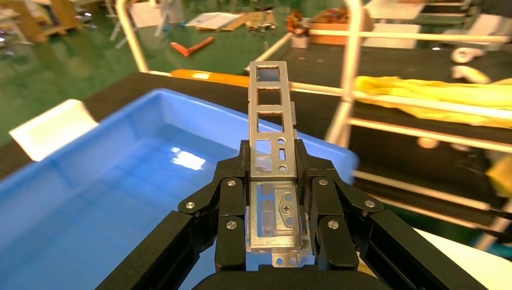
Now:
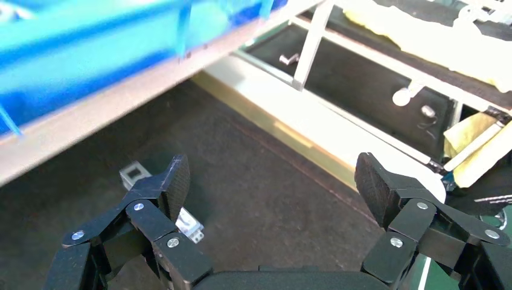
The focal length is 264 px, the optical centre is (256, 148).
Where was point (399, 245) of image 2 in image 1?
on the gripper
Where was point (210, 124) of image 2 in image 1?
hidden
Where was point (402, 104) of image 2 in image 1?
[430, 146]
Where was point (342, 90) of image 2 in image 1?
[369, 150]
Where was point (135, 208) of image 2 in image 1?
on the gripper
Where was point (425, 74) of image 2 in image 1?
[449, 134]
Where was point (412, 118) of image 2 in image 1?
[446, 158]
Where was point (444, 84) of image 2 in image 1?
[471, 139]
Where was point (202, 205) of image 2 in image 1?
out of view
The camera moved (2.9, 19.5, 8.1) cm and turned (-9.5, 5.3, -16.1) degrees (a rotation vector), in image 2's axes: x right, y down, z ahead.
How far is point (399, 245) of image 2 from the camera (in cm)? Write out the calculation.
Same point in image 1: it moves with the camera, so can't triangulate
Depth ≈ 8.1 cm
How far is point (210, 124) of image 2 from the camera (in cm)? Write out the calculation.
Same point in image 1: hidden, so can't triangulate
Depth ≈ 44.0 cm
